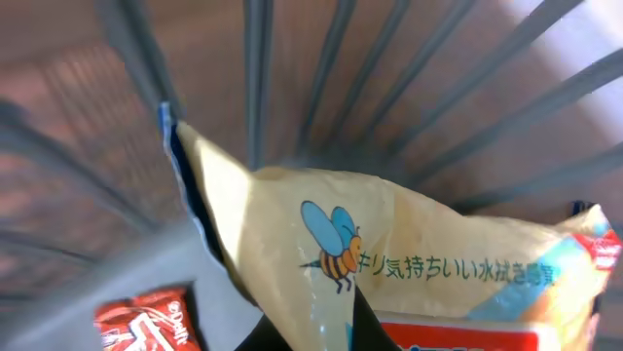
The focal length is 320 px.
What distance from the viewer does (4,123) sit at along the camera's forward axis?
0.075 meters

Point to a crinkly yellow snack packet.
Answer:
(390, 263)

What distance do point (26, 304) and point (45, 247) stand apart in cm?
6.9

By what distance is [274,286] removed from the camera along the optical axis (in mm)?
67

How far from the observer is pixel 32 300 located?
0.174 m

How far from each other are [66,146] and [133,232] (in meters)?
0.100

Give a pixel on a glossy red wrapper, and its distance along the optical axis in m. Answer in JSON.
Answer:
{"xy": [146, 322], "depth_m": 0.188}

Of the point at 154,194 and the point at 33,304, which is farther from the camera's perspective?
the point at 33,304

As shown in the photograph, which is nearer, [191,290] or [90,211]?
[90,211]

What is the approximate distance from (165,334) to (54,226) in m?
0.099

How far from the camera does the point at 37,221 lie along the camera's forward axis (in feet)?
0.383

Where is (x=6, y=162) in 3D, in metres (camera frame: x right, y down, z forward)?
(-0.083, -0.004, 0.085)

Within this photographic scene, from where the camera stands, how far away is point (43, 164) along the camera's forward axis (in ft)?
0.307

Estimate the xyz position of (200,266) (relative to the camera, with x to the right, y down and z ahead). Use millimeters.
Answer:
(-75, 60, 208)

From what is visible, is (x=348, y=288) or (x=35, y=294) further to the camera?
(x=35, y=294)

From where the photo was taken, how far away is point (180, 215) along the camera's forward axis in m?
0.198

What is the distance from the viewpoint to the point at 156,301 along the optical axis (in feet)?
0.636

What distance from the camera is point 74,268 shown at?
0.566ft

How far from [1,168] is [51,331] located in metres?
0.147
